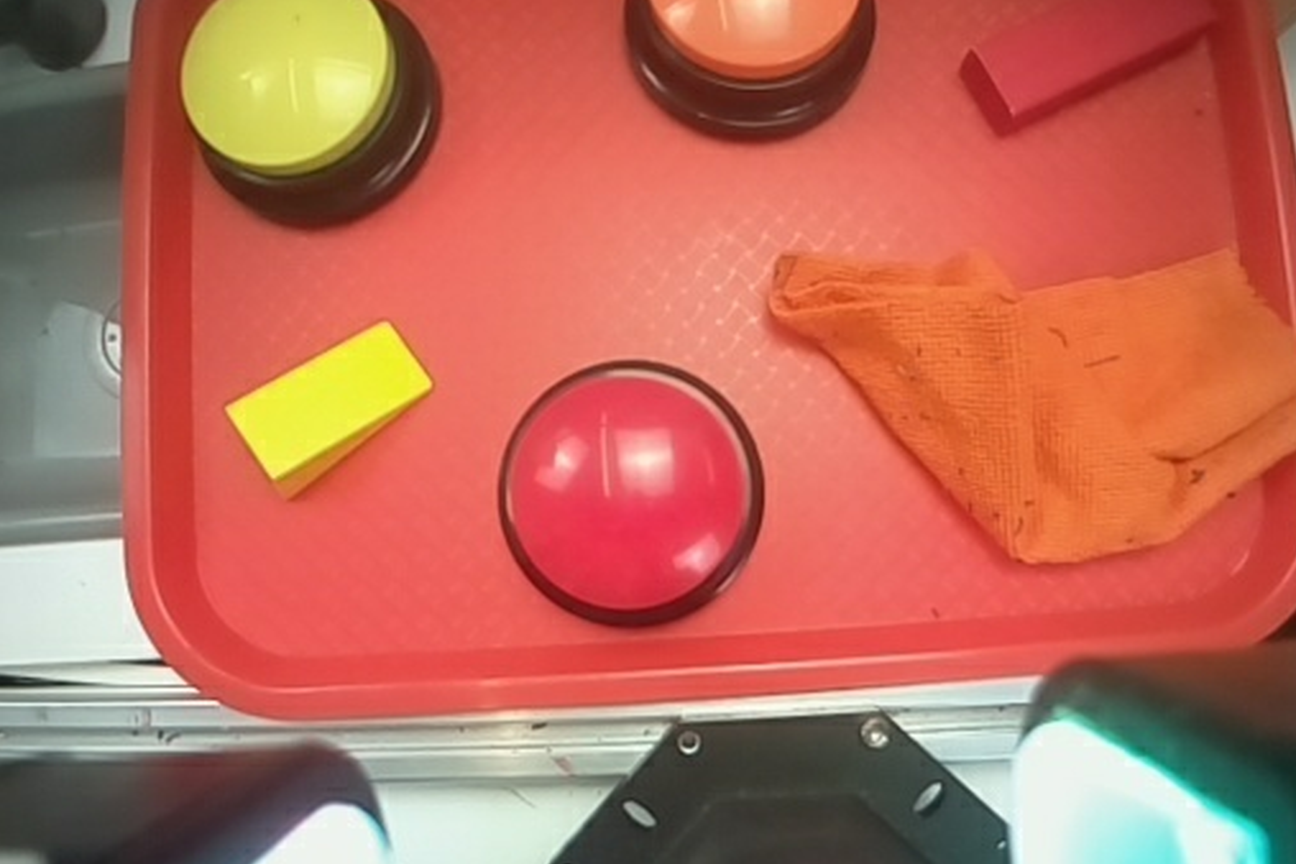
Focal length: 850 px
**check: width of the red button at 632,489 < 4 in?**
yes

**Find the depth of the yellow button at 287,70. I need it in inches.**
I'd say 10.5 in.

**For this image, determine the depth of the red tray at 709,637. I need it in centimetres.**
That's 29.4 cm.

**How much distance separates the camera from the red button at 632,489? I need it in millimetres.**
263 mm from the camera.

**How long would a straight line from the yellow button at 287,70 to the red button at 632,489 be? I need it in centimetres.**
Roughly 17.9 cm.

